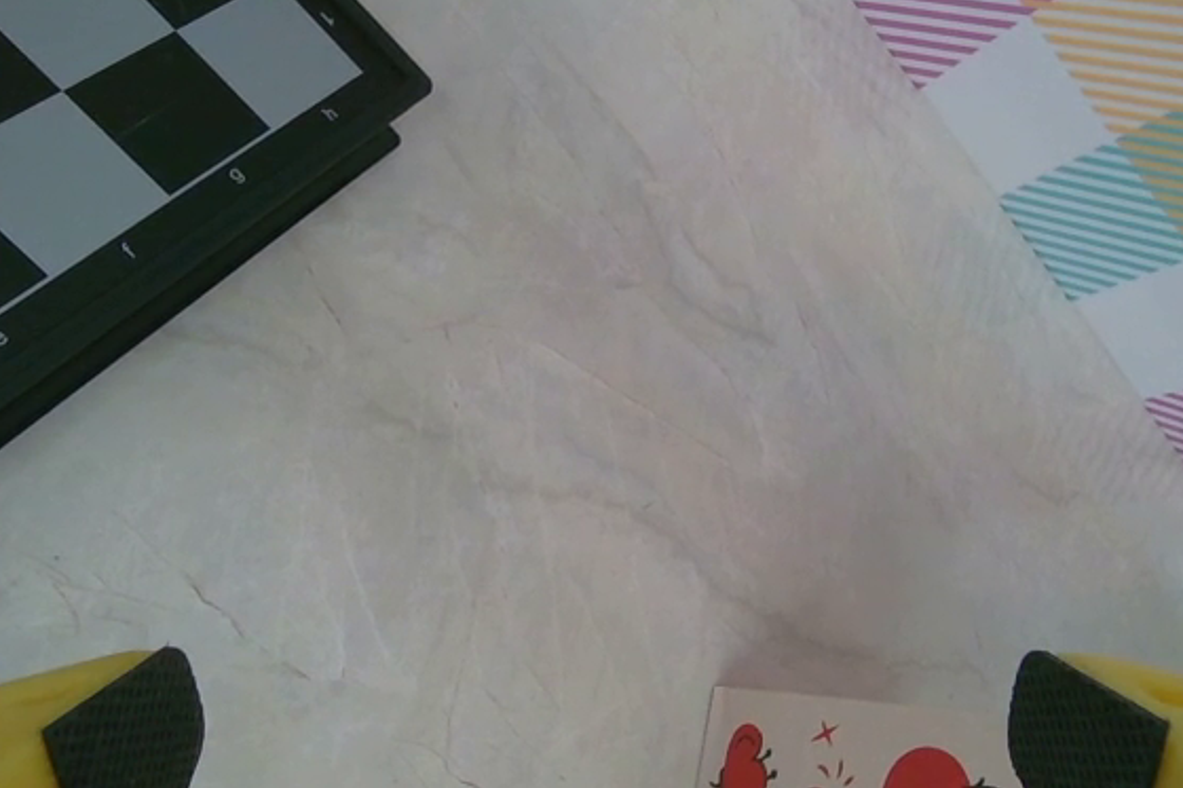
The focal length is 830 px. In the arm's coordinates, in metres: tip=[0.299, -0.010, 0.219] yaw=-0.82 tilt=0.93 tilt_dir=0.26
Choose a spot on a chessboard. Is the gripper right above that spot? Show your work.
Chessboard: pixel (161, 81)
Spot straight below the gripper: (254, 685)
Error right in the image ≈ -0.055 m
Error up in the image ≈ 0.171 m
Image right, in the arm's axes = (cos(yaw), sin(yaw)) = (cos(-0.82), sin(-0.82)) = (0.682, -0.731)
Image up, in the arm's axes = (-sin(yaw), cos(yaw)) = (0.731, 0.682)
Move = error right * image right + error up * image up = -0.055 * (0.682, -0.731) + 0.171 * (0.731, 0.682) = (0.087, 0.157) m
Target = tip + move = (0.299, -0.010) + (0.087, 0.157) = (0.386, 0.147) m
Distance to move = sqrt(0.087^2 + 0.157^2) = 0.179 m
Lined up (within 0.02 m)? 0.179 >= 0.02, so no
